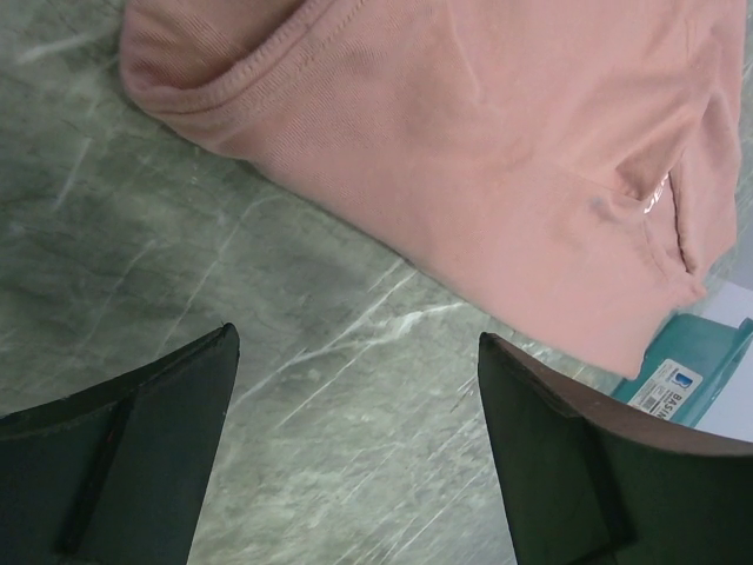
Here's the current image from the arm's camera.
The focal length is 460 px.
The gap between the jaw tips and the pink cloth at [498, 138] is about 11.0 cm.
